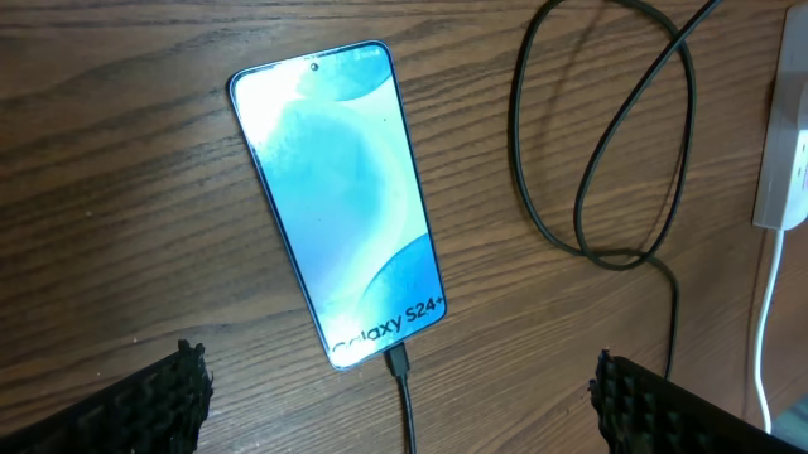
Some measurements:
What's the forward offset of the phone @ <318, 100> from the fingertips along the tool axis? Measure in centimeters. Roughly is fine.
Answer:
The phone @ <318, 100> is 12 cm ahead.
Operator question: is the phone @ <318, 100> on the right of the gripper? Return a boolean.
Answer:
false
